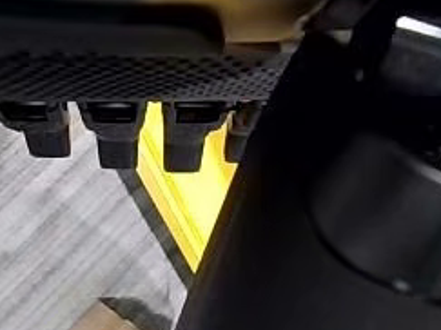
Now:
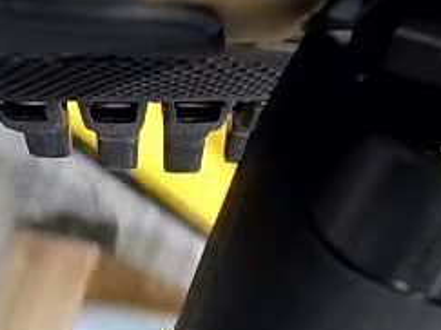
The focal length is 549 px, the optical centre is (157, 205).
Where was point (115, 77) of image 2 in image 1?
on the gripper
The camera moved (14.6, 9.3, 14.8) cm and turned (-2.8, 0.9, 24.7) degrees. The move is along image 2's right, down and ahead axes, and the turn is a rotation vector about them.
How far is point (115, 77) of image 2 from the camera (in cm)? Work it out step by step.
In image 1: it moves with the camera, so can't triangulate
Depth ~ 9.2 cm
